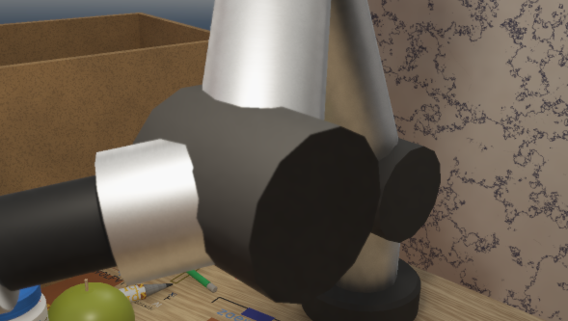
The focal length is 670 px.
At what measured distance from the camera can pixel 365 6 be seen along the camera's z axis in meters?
0.48

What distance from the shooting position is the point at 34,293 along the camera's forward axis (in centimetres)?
47.0

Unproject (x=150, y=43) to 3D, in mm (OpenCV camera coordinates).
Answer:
(-168, -148, 859)

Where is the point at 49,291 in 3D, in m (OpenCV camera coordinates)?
(-0.228, 0.128, 0.658)

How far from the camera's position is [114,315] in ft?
1.74

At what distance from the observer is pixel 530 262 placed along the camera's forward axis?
91.7 centimetres

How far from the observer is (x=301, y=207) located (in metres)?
0.29

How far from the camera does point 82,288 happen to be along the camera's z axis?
544 mm

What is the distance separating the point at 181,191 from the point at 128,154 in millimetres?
33

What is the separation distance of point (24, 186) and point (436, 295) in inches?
16.10

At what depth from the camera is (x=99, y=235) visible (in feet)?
1.01

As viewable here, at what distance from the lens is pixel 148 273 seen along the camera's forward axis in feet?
1.03

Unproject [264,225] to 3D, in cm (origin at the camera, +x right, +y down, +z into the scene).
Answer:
(-0.8, 2.7, 28.1)

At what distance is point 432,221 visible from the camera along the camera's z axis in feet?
3.33
